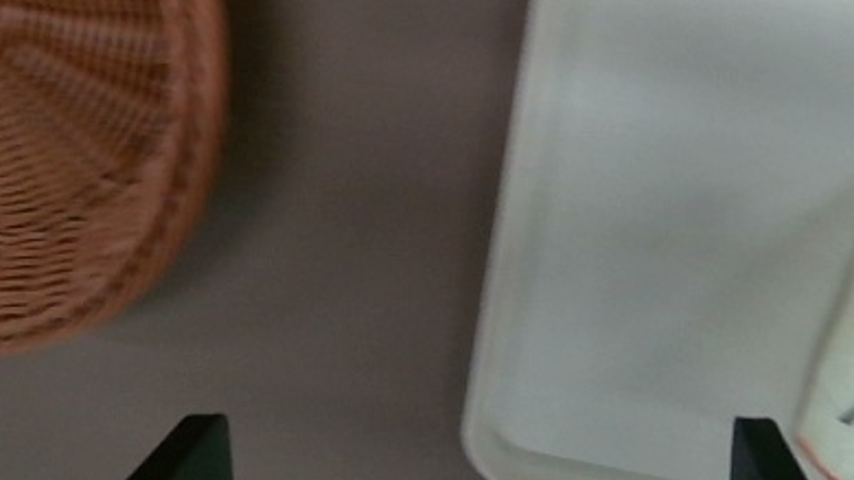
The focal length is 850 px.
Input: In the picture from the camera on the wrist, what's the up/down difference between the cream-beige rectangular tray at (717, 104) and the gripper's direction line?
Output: up 42 millimeters
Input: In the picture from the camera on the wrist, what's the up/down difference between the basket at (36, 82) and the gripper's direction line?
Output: up 50 millimeters
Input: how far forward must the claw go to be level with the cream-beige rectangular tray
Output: 184 millimeters
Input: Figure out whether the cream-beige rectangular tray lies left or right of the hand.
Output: right
